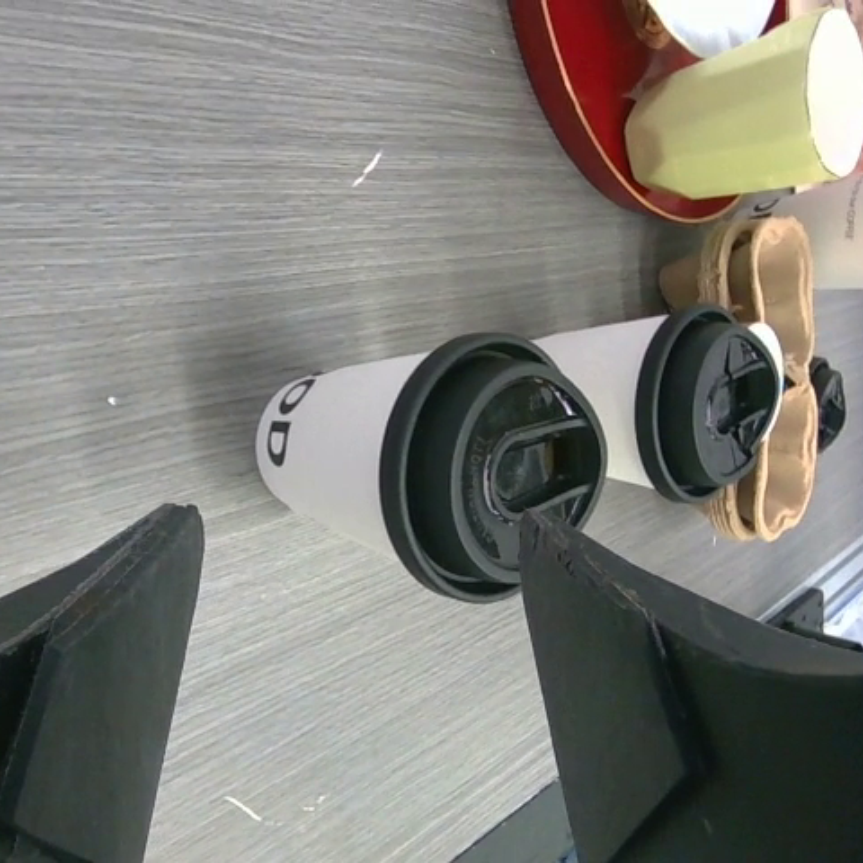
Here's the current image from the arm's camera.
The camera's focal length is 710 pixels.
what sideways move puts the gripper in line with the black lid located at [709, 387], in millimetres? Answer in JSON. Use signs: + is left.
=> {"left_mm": -144}
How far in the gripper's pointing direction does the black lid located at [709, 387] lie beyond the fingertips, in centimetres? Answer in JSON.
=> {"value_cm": 12}
